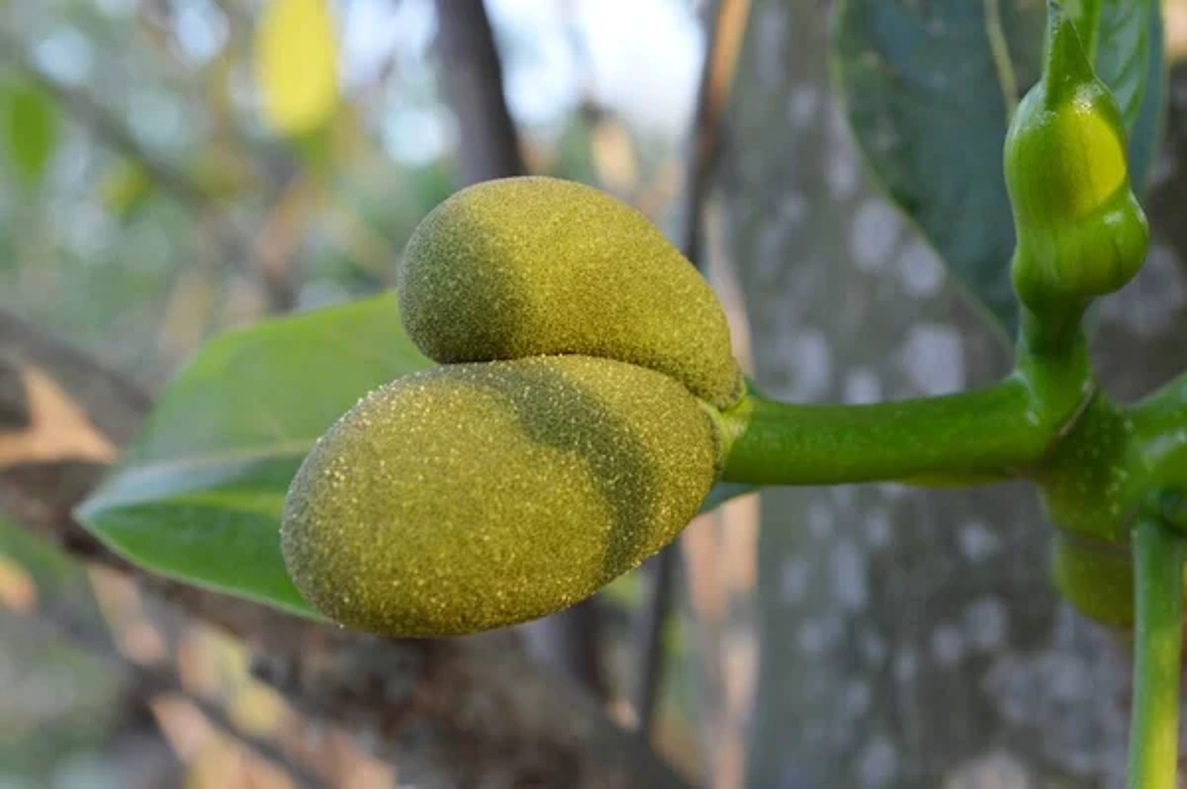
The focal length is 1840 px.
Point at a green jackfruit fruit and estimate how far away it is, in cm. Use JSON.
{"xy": [495, 491], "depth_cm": 17.7}
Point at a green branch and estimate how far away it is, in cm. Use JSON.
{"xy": [893, 439], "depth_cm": 20.7}
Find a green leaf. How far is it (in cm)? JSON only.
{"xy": [242, 445], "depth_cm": 28.0}
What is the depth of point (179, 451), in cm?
28.9
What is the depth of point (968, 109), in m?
0.273
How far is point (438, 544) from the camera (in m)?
0.175
